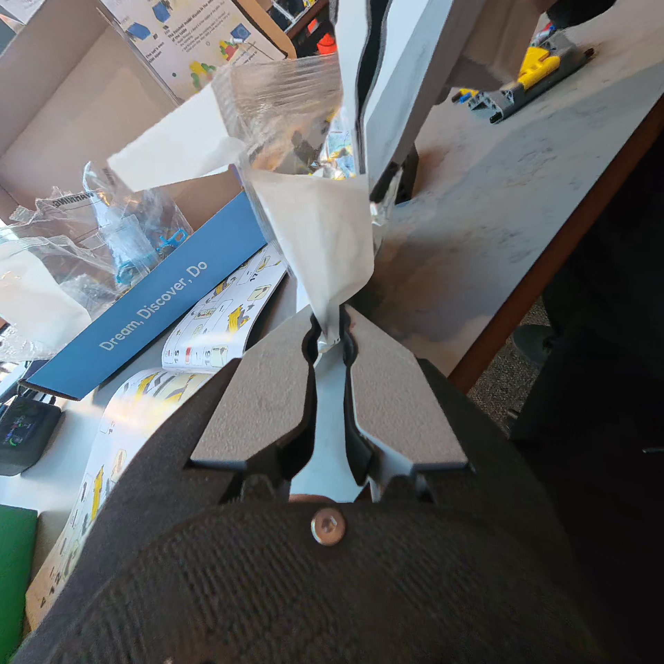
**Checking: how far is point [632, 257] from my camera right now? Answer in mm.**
223 mm.

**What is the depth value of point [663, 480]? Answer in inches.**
6.3 in.

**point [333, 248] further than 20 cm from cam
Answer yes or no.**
No.

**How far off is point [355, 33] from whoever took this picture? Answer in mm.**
100 mm.

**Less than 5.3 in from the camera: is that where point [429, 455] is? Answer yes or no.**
Yes.

